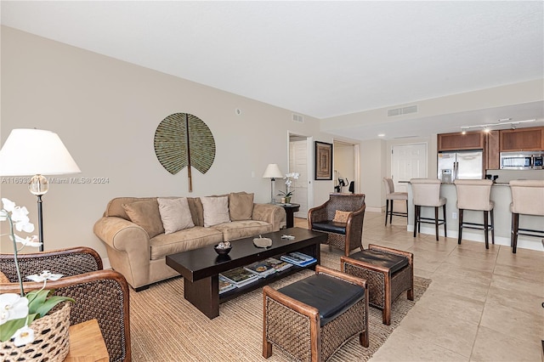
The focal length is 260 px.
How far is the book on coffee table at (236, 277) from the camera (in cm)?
258.8
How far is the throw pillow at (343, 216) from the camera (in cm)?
397.0
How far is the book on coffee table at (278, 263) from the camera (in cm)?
290.6
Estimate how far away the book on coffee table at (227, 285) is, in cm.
241.2
